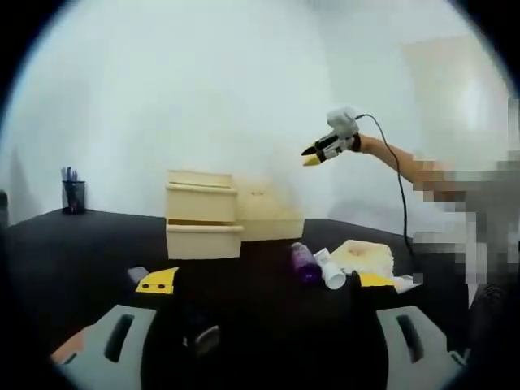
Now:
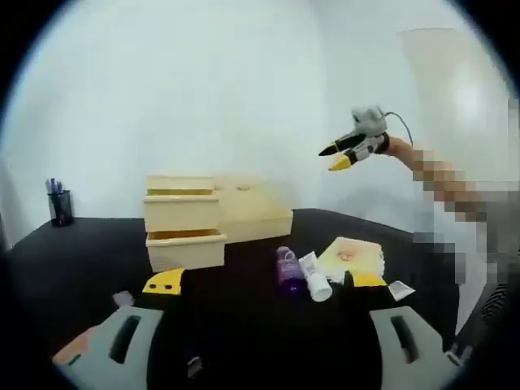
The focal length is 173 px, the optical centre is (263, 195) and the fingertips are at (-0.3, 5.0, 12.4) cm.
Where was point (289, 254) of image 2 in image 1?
[303, 247]
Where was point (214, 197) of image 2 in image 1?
[233, 190]
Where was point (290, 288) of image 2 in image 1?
[306, 275]
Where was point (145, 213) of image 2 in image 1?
[167, 199]
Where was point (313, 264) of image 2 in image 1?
[326, 256]
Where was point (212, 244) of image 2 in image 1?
[231, 234]
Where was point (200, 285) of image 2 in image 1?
[216, 273]
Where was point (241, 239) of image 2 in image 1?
[255, 238]
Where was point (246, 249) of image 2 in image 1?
[261, 245]
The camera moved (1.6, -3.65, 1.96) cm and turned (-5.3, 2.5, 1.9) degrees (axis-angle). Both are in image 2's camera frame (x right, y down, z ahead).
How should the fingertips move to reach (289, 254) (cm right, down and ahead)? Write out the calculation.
In image 1: (303, 247)
Lens distortion: small
With the camera's turn undone = (303, 247) rotated by (5.3, -2.5, -1.9) degrees = (296, 228)
Shift in y = 228 − 254 = -26 px
Pixels from centre = 228 − 195 = 33 px
Depth = (focal length × move down − pixels from centre × move ahead) / shift = (173 × (-3.65) − 33 × 1.96) / (-26) = (-631.45 − 64.68) / (-26) = -696.13 / (-26) = 26.8 cm
Right of the camera ≈ 4.2 cm
Down from the camera ≈ 9.8 cm
From the fingertips = (right, down, depth) − fingertips = (4.2, 9.8, 26.8) − (-0.3, 5.0, 12.4) = (4.5, 4.8, 14.4) cm
Between the fingers? no
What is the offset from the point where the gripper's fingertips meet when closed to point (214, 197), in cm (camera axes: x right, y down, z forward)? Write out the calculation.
In image 1: (233, 190)
Lens distortion: small
With the camera's turn undone = (233, 190) rotated by (5.3, -2.5, -1.9) degrees = (225, 175)
Shift in y = 175 − 197 = -22 px
Pixels from centre = 175 − 195 = -20 px
Depth = (focal length × move down − pixels from centre × move ahead) / shift = (173 × (-3.65) − (-20) × 1.96) / (-22) = (-631.45 − (-39.2)) / (-22) = -592.25 / (-22) = 26.9 cm
Right of the camera ≈ -7.8 cm
Down from the camera ≈ 0.3 cm
From the fingertips = (right, down, depth) − fingertips = (-7.8, 0.3, 26.9) − (-0.3, 5.0, 12.4) = (-7.5, -4.7, 14.5) cm
Between the fingers? no
